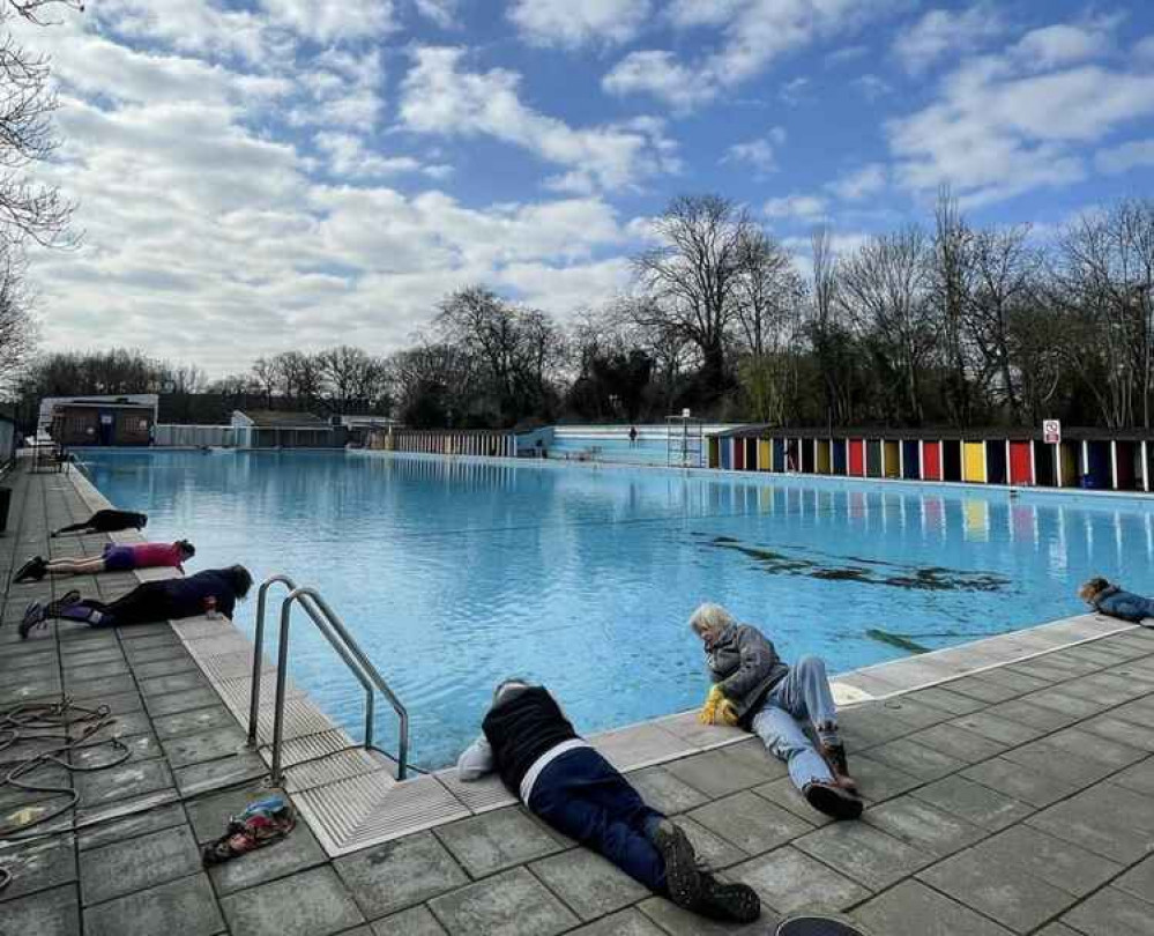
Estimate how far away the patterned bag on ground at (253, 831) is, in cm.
226.2
